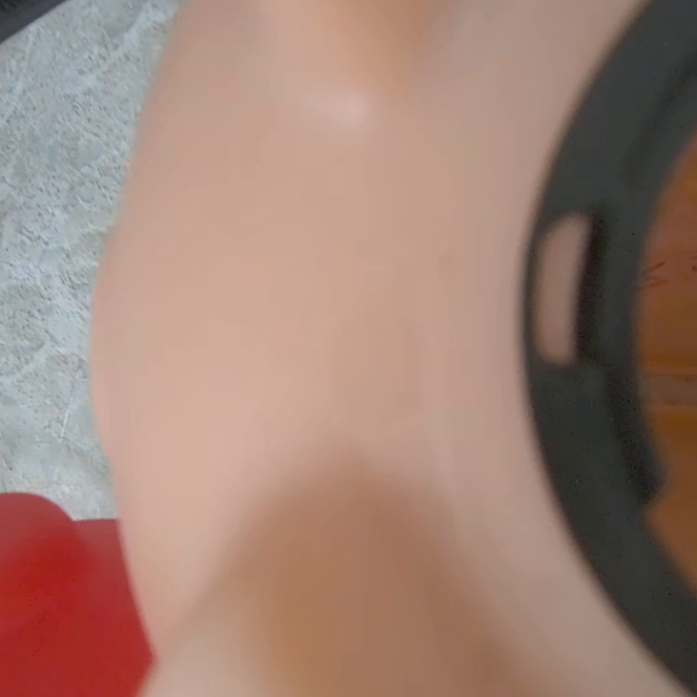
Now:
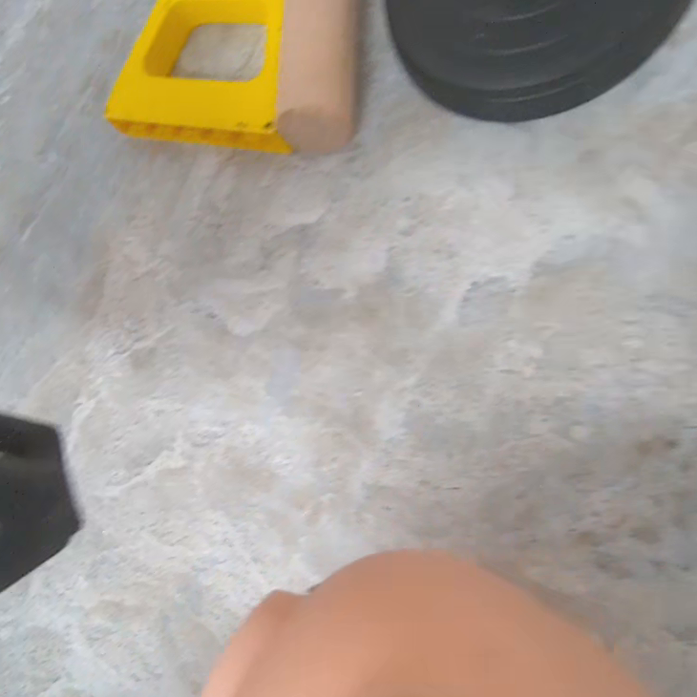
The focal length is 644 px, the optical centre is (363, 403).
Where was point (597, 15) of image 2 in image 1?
out of view
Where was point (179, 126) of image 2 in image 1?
out of view
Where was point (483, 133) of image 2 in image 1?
out of view
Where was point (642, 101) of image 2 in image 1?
out of view
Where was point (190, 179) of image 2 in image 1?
out of view
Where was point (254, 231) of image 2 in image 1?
out of view
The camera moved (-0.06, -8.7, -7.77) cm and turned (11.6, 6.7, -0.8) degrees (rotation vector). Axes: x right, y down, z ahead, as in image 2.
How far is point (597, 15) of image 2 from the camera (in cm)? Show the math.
Same point in image 1: out of view, so can't triangulate
Estimated depth ≈ 21.7 cm
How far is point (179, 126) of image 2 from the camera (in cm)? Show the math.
Same point in image 1: out of view, so can't triangulate
Estimated depth ≈ 28.6 cm
